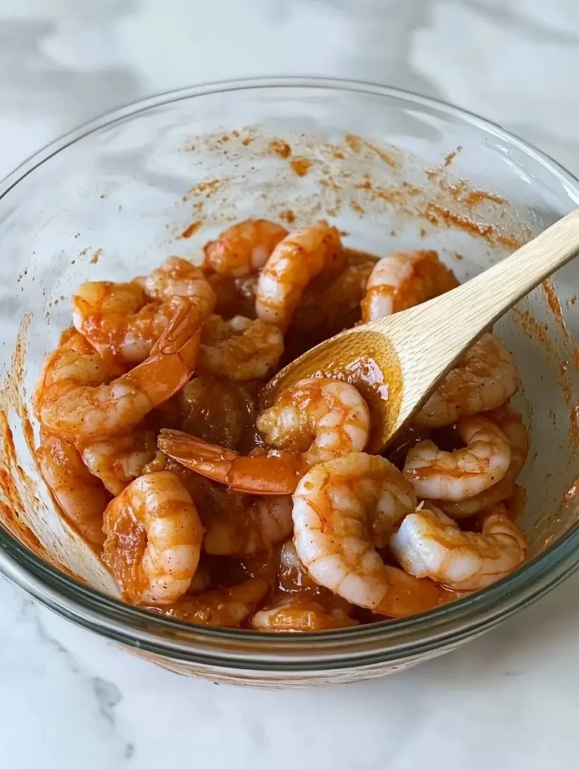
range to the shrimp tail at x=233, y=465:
430 millimetres
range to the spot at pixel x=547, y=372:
486 millimetres
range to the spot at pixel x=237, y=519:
436 millimetres
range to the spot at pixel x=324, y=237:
489 millimetres
